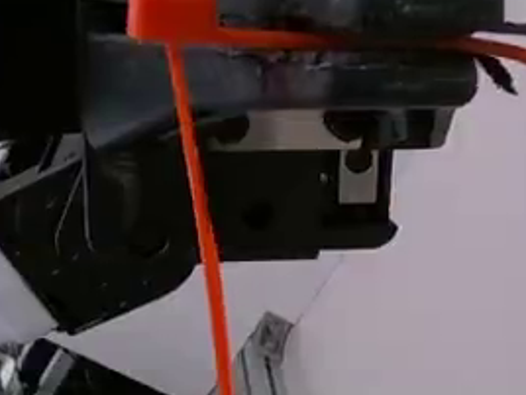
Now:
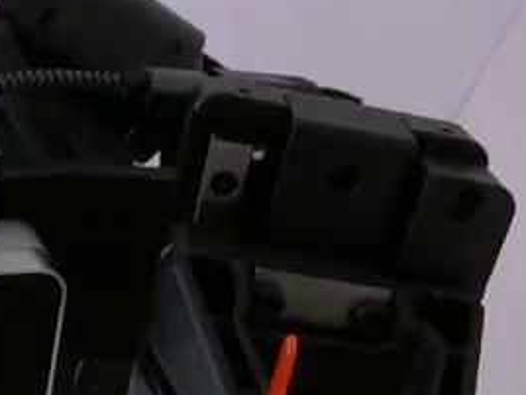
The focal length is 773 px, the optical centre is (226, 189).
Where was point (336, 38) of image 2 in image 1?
out of view
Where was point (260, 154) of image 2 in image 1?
moved
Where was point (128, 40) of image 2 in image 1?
moved
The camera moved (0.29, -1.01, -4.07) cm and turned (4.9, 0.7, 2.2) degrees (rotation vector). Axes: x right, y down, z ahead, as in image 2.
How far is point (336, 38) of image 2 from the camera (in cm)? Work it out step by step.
In image 1: out of view, so can't triangulate
Estimated depth ≈ 81.3 cm
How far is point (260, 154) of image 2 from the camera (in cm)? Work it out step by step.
In image 1: it moved, so can't triangulate
Estimated depth ≈ 16.1 cm
